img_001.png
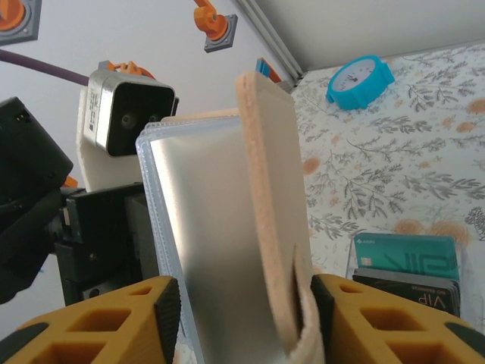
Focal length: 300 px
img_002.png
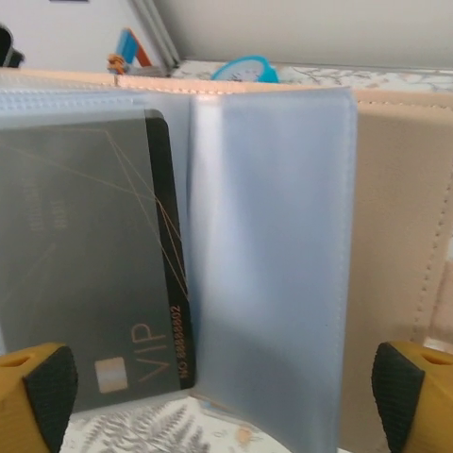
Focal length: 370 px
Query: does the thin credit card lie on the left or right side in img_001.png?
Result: right
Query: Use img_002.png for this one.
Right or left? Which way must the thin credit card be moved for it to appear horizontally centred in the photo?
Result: right
